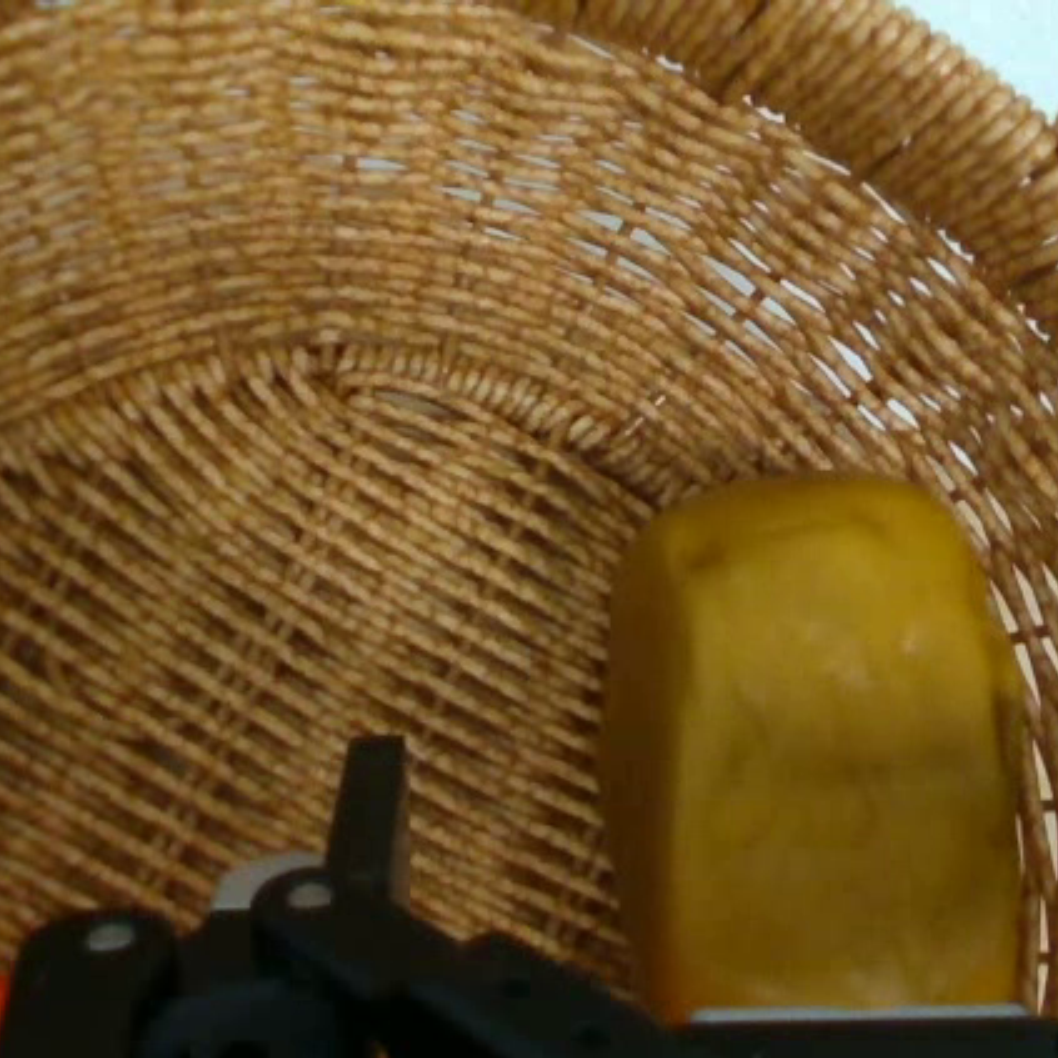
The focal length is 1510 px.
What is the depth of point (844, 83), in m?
0.200
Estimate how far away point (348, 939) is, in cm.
12.8
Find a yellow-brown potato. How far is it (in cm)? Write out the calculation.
Position in the image: (809, 726)
Edge pixels: (602, 755), (1019, 732)
Apparent size = √((1019 − 602)² + (755 − 732)²) = 418 px
True size ≈ 5.9 cm
Distance = focal length × true size ÷ apparent size = 1510 × 5.9 ÷ 418 = 21.3 cm
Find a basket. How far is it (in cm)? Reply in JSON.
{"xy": [203, 386], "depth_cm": 24.1}
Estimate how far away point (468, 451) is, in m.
0.247
